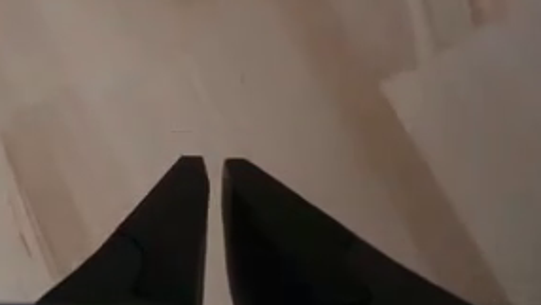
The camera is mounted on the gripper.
[request] Estimate the camera's range to the spot at pixel (x=93, y=125).
[A] 0.424 metres
[B] 0.803 metres
[C] 0.224 metres
[D] 0.118 metres
[reply] C
[request] How much depth separates the spot at pixel (x=383, y=144) from the spot at pixel (x=53, y=141)?
[A] 0.227 metres
[B] 0.124 metres
[C] 0.037 metres
[D] 0.067 metres
[reply] C
[request] Depth reading at the spot at pixel (x=369, y=120)?
[A] 0.788 metres
[B] 0.194 metres
[C] 0.309 metres
[D] 0.494 metres
[reply] B
